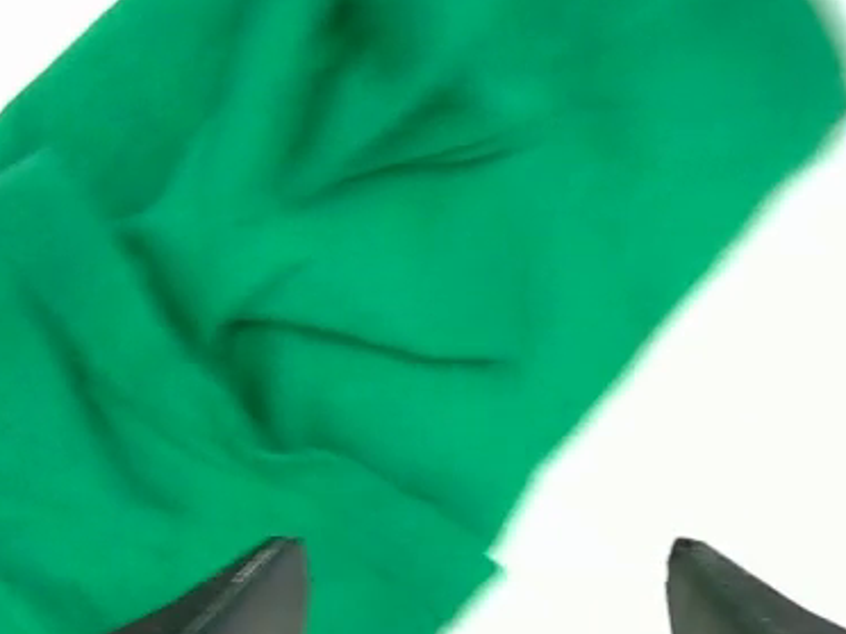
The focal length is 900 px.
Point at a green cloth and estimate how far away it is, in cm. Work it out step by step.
Pixel: (299, 260)
Edge pixels: (3, 114), (494, 533)
Span in pixels = sqrt((494 - 3)^2 + (533 - 114)^2) = 645 px
Physical span ≈ 15.6 cm
Depth = focal length * physical span / span in pixels = 900 * 15.6 / 645 = 21.8 cm
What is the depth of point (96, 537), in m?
0.197
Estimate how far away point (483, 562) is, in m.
0.243
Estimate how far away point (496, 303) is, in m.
0.239
